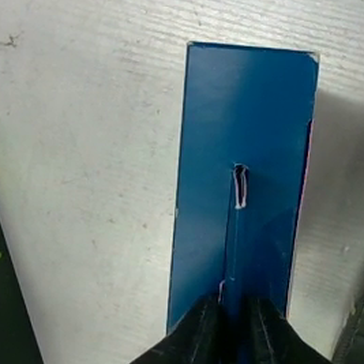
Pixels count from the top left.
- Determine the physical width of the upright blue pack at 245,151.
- approx. 0.033 m
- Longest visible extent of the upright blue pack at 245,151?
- approx. 0.070 m
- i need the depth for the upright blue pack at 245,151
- approx. 0.141 m
